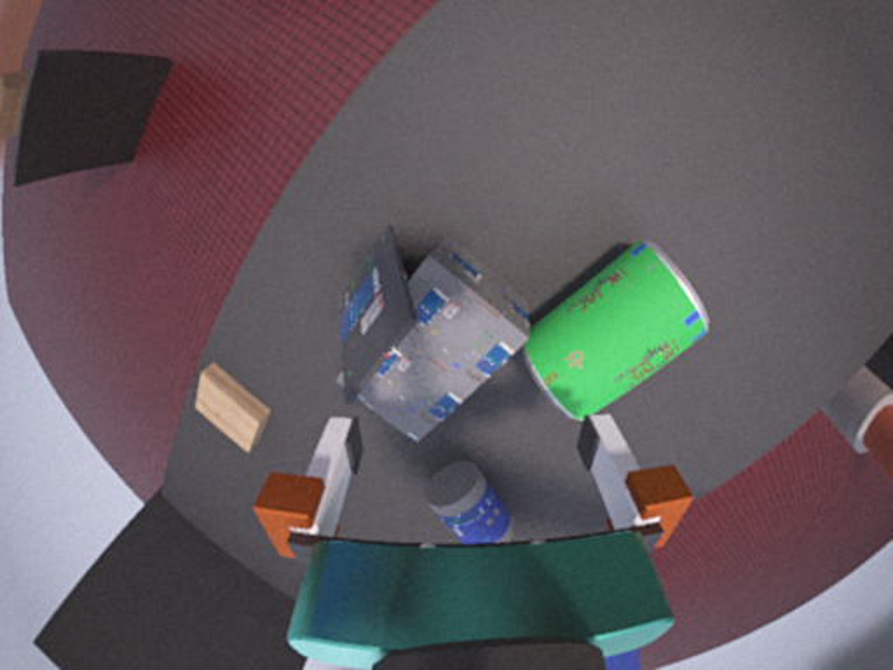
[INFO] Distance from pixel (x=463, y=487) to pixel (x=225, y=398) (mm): 277
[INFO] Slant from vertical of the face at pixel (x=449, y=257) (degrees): 0
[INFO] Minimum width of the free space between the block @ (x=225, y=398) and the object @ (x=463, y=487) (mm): 195
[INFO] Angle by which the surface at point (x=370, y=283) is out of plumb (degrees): 31
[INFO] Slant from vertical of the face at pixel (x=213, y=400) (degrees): 90
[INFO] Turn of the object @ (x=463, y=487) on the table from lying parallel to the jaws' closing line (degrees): 61
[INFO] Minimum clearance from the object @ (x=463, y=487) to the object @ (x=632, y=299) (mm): 117
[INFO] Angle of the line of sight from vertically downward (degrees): 28
